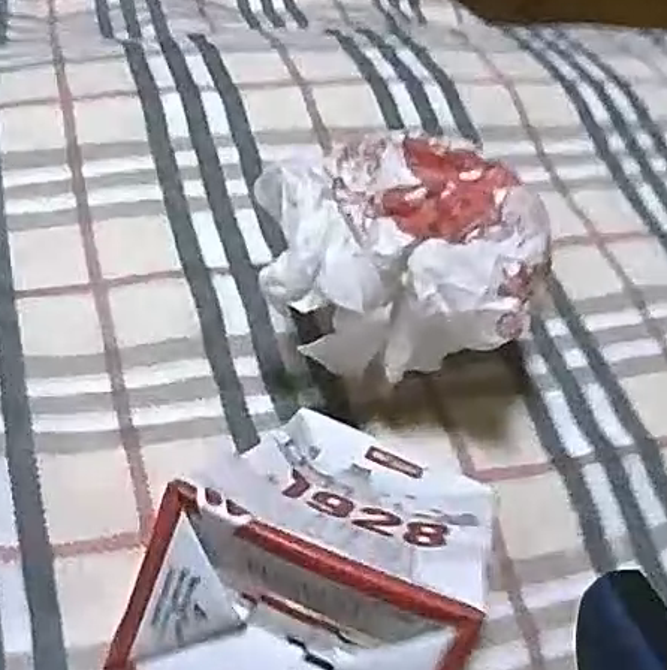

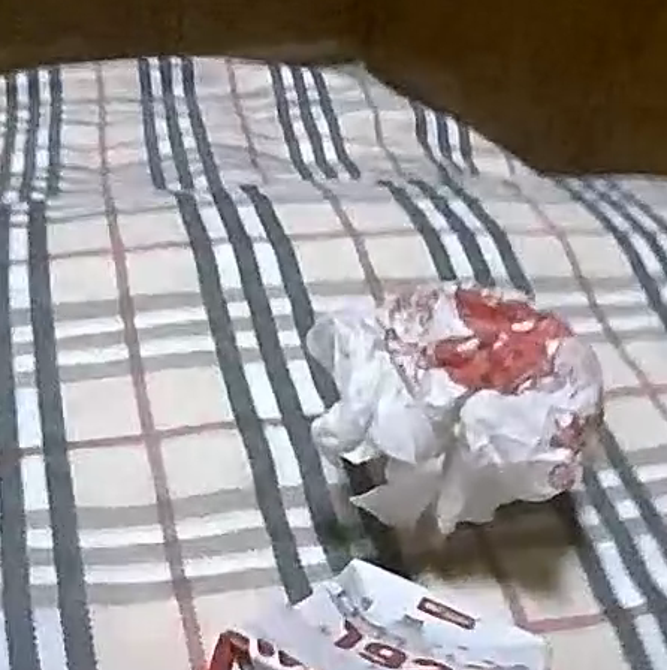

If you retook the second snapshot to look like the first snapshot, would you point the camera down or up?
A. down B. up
A.
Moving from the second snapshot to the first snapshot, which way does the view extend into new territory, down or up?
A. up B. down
B.
